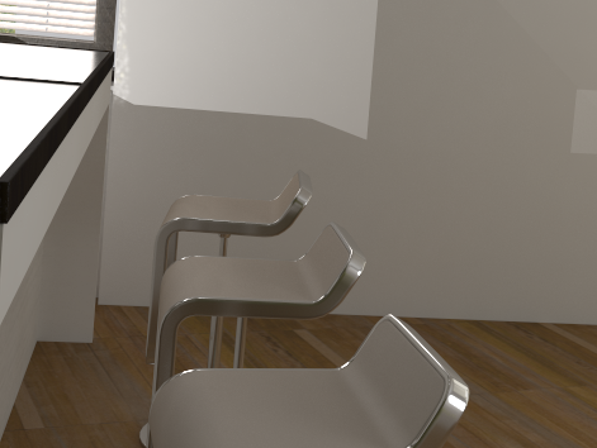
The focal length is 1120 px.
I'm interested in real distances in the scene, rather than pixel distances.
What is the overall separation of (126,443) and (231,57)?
1.92 m

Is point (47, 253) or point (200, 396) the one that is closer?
point (200, 396)

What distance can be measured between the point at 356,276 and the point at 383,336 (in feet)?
1.64

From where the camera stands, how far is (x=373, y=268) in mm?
5137

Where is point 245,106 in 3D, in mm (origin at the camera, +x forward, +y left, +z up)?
(4921, 231, 512)

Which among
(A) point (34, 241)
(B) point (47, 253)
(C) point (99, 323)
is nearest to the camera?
(A) point (34, 241)

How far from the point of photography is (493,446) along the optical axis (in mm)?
3741

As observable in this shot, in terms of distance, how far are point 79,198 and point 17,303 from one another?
0.80 meters

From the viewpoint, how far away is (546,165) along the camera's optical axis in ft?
16.8

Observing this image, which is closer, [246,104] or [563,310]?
[246,104]

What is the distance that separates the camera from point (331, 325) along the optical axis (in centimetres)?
497

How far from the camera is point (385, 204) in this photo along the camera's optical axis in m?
5.08

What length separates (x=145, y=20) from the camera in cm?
480

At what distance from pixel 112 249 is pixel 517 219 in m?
1.83

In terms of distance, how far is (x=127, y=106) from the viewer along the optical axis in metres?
4.87

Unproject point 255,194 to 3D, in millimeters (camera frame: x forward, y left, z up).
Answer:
(5007, 187, 133)

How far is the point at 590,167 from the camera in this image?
5161 mm

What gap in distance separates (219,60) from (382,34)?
0.72 metres

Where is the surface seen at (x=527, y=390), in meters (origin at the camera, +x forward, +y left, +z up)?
(4.31, -0.88, -0.64)

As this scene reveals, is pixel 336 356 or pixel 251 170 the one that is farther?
pixel 251 170

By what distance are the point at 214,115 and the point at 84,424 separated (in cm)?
167

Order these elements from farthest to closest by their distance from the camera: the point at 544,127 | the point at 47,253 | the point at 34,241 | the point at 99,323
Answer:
the point at 544,127 > the point at 99,323 > the point at 47,253 > the point at 34,241

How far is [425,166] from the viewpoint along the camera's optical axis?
507cm
